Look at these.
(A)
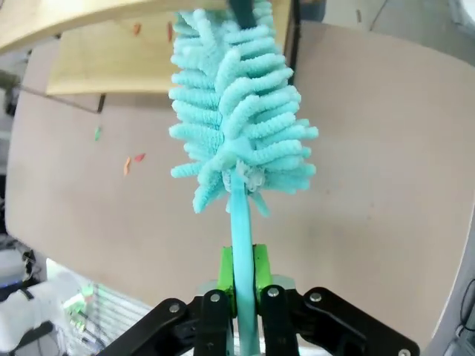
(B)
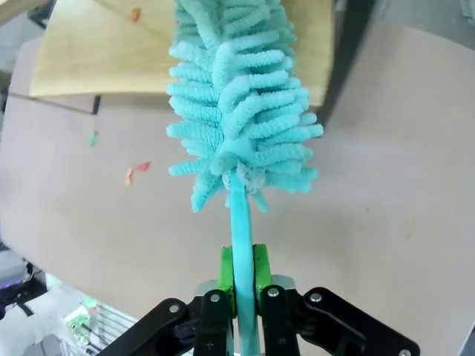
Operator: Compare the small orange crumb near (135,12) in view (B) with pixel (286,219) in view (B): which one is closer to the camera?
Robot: The small orange crumb near (135,12) in view (B)
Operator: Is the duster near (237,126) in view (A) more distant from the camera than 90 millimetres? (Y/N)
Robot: Y
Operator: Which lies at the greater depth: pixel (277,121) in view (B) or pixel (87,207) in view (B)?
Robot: Pixel (87,207) in view (B)
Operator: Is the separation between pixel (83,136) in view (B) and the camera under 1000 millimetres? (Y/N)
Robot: Y
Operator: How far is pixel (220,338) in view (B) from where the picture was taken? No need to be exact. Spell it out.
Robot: Eighty-one millimetres
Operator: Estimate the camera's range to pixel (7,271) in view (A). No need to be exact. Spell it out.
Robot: One thousand three hundred six millimetres
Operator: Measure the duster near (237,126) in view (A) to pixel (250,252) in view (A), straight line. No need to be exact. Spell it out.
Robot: Sixty millimetres
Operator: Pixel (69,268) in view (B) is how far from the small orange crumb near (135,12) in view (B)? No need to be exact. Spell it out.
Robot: Four hundred ninety-seven millimetres
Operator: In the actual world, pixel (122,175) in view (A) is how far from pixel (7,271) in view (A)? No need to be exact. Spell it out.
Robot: One thousand six hundred fifty-two millimetres
